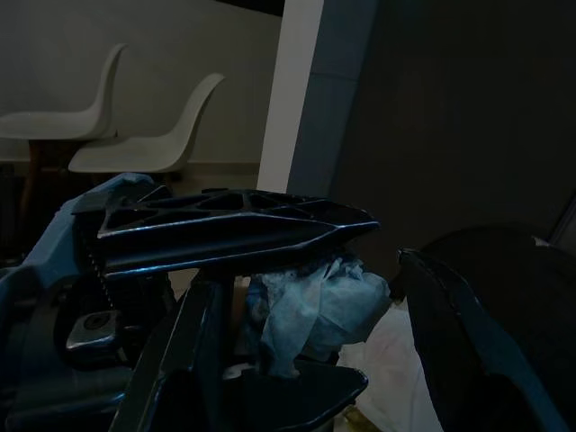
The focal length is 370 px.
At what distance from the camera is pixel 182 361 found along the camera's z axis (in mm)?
68

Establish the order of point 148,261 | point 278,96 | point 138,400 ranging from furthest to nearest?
point 278,96
point 148,261
point 138,400

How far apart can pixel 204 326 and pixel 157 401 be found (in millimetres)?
17

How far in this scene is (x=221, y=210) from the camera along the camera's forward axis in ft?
0.332

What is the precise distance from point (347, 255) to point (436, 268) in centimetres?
2.8

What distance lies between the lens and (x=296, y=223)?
102 mm

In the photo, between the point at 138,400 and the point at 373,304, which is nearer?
the point at 138,400

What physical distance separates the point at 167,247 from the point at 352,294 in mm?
53

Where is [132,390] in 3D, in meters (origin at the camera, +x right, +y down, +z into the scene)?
(-0.028, 0.032, 0.066)

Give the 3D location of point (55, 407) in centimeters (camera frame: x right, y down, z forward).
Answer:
(-6.2, 5.2, 9.6)

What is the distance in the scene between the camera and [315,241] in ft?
0.330

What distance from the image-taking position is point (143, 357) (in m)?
0.071

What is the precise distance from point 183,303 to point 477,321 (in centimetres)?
6.4

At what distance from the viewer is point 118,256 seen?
9.8cm

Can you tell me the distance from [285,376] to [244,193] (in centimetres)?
5.8

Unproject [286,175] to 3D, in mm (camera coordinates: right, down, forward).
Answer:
(-3, -84, 856)

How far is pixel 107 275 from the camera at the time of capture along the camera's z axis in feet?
0.322

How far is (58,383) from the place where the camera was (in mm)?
98

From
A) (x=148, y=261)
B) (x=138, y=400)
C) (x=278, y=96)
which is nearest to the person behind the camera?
(x=138, y=400)

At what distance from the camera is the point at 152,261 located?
97mm

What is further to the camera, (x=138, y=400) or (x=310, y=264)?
(x=310, y=264)

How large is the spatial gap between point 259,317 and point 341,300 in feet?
0.084

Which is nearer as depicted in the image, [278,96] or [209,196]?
[209,196]
